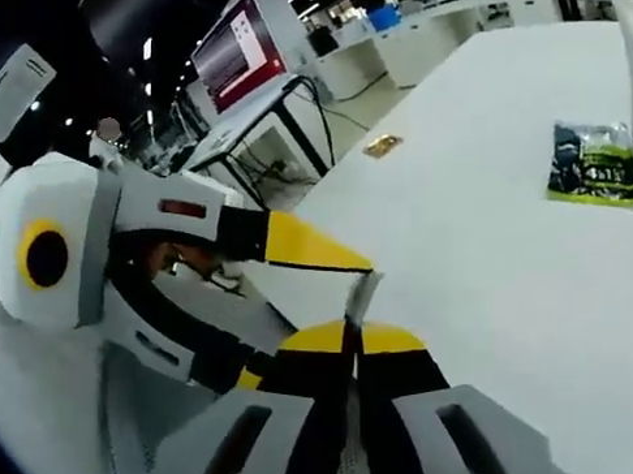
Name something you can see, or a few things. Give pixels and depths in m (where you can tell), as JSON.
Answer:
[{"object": "green sachet", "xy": [594, 164]}, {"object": "white table", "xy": [479, 233], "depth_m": 0.250}, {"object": "red screen", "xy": [239, 44], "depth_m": 0.518}]

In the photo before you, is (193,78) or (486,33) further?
(193,78)

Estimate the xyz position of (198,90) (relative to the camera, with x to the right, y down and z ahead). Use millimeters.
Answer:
(-2555, -2908, 4759)

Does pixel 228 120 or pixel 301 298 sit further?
pixel 228 120

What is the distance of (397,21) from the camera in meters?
2.271

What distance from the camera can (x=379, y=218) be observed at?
36.0 centimetres

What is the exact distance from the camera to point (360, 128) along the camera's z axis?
2.550 m

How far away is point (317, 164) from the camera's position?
0.853 metres

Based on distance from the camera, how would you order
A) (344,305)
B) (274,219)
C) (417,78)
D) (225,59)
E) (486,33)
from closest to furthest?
(274,219) < (344,305) < (225,59) < (486,33) < (417,78)

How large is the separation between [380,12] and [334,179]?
294.0 centimetres

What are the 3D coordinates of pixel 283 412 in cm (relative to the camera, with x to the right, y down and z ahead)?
(-1.0, 4.4, 5.9)

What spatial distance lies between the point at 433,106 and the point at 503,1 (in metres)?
2.082

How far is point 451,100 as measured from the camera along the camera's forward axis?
0.466 metres

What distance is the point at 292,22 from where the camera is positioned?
3631mm

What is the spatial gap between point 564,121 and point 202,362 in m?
0.483

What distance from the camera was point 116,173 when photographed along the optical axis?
113 mm

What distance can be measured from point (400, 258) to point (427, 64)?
9.364 ft

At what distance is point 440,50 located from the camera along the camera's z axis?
6.715ft
